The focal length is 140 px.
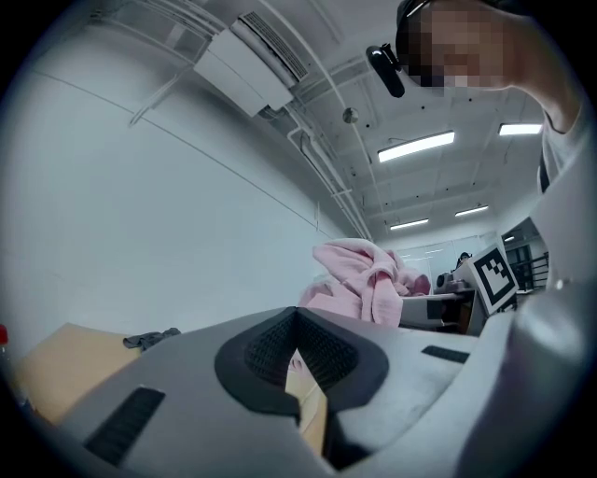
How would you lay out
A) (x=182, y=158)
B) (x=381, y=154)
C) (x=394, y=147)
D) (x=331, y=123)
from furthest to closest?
(x=331, y=123), (x=381, y=154), (x=394, y=147), (x=182, y=158)

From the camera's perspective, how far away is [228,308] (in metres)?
1.008

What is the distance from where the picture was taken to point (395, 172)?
10.074 ft

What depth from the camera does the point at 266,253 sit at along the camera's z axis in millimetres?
1463

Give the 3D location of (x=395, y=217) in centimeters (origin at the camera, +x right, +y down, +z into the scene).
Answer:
(370.6, -80.6, 472.3)

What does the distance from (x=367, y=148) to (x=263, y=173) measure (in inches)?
92.15

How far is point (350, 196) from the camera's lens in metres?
2.619

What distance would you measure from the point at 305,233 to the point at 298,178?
3.223 feet

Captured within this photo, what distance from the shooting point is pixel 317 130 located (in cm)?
177.0

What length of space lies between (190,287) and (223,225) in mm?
550

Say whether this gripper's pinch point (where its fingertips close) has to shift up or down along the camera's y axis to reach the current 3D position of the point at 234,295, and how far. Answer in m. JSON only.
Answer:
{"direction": "down", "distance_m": 0.422}

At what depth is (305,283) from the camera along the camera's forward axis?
197.1cm

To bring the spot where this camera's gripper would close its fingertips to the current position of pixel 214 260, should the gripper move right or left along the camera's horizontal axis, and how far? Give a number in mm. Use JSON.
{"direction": "left", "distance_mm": 667}

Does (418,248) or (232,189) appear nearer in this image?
(232,189)

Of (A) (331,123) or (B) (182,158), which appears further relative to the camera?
(A) (331,123)

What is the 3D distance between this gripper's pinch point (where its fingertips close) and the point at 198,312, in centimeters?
111.2

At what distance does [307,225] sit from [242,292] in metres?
1.482

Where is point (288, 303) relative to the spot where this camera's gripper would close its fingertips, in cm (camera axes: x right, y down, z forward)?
(-12.9, 73.1, 150.1)

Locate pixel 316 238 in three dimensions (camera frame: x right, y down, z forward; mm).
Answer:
(320, -10, 2490)

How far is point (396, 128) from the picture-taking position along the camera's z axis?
192.2cm

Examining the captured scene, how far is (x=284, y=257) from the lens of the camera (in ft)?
5.552

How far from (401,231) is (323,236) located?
4.245 m

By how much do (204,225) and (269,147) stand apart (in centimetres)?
147.7

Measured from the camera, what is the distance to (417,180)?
3.174 meters

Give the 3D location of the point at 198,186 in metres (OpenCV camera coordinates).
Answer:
(-0.806, -0.425, 0.953)

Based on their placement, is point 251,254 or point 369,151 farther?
point 369,151

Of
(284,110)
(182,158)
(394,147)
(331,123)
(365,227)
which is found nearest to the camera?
(182,158)
